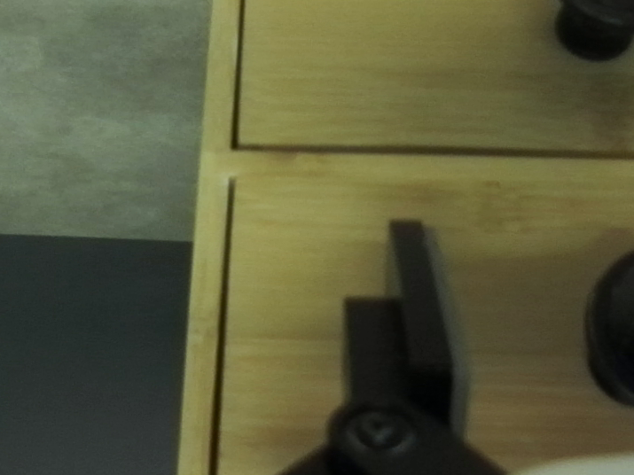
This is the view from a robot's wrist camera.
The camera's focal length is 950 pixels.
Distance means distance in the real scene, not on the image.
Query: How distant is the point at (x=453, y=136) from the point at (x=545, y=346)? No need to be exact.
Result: Around 48 mm.
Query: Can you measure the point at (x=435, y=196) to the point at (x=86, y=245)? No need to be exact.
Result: It comes to 326 mm.
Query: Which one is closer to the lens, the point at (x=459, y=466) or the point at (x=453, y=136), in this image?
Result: The point at (x=459, y=466) is in front.
